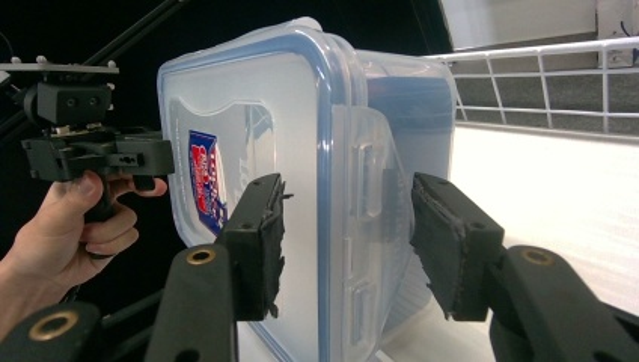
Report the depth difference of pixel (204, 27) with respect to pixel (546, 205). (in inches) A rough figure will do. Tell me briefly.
Roughly 31 in farther from the camera.
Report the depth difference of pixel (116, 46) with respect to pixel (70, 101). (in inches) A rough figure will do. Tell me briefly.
Roughly 30 in farther from the camera.
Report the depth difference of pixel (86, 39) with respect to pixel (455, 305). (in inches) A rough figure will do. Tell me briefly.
Roughly 36 in farther from the camera.
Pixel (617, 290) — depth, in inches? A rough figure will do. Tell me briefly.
11 in from the camera.
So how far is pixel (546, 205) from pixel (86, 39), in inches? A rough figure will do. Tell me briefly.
Approximately 49 in.
